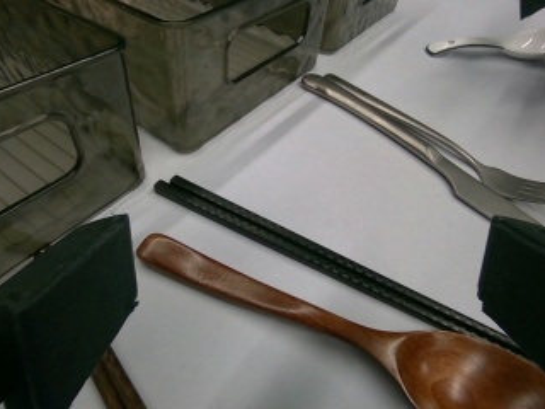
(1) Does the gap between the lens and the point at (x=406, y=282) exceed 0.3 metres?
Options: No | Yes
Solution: No
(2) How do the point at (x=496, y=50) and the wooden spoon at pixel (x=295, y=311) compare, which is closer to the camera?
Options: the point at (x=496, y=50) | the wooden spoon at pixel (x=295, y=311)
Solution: the wooden spoon at pixel (x=295, y=311)
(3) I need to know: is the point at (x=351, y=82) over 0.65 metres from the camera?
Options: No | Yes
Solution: No
